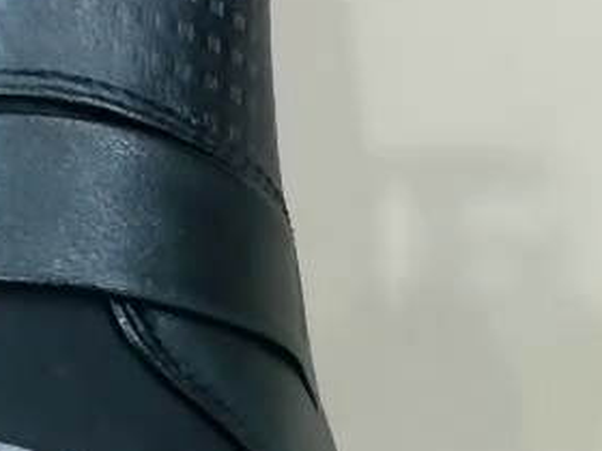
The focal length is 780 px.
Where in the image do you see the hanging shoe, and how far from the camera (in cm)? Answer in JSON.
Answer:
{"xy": [69, 183], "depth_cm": 9.0}

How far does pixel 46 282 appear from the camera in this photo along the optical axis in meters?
0.085

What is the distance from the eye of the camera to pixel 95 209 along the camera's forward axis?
9.0cm

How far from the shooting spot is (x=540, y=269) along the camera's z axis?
31.9cm

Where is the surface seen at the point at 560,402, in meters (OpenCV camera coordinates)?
(0.113, 0.075, 0.319)

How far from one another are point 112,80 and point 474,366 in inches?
10.19

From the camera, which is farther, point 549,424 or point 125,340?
point 549,424

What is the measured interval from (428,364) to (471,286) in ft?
0.125

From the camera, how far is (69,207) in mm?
89

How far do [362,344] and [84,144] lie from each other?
0.820 feet

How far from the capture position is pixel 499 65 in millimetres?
319

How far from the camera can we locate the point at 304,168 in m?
0.331

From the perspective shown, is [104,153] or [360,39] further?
[360,39]

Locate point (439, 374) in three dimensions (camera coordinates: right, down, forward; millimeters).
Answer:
(60, 63, 326)

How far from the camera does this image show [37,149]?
0.299 ft

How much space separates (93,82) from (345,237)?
23.9 centimetres

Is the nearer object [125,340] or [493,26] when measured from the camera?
[125,340]

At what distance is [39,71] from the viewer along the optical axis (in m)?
0.094
